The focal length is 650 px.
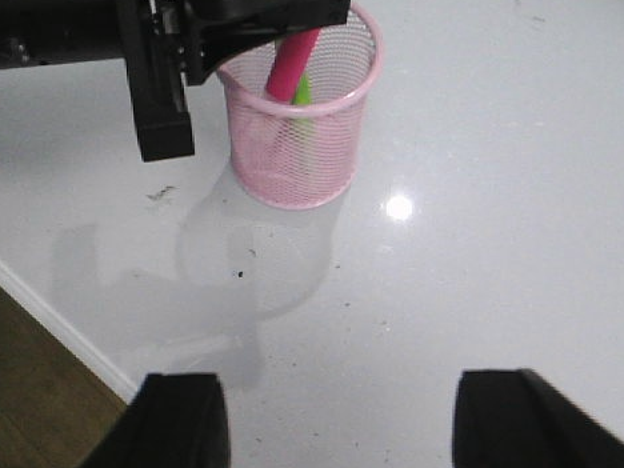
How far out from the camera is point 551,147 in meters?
0.44

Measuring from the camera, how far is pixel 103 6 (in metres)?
0.24

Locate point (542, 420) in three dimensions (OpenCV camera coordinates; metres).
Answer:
(0.033, 0.027, 0.095)

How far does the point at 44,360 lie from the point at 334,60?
95.4cm

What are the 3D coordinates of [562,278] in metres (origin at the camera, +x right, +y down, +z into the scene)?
(0.150, 0.026, 0.392)

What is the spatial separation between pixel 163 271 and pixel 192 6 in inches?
7.16

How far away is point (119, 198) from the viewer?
0.41 m

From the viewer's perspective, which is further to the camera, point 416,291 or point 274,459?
point 416,291

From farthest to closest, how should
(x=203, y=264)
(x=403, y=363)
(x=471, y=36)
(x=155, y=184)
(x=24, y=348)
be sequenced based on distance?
(x=24, y=348) → (x=471, y=36) → (x=155, y=184) → (x=203, y=264) → (x=403, y=363)

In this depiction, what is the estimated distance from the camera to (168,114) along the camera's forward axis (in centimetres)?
23.2

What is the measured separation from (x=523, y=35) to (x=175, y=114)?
345 mm

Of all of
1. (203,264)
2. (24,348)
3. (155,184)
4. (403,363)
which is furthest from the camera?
(24,348)

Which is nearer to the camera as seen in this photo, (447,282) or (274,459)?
(274,459)

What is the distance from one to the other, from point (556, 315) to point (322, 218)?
0.15 m

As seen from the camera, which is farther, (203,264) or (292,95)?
(203,264)

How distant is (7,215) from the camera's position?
0.40 m

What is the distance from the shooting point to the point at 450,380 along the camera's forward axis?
1.175 ft

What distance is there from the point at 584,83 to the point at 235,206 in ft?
0.87

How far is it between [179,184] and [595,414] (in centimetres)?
27.5

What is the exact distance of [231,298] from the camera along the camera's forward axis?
0.38 metres

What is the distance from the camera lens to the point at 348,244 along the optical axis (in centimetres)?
39.7

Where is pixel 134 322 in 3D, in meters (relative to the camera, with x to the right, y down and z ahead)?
(-0.099, 0.049, 0.367)

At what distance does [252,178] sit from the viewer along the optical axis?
1.286ft
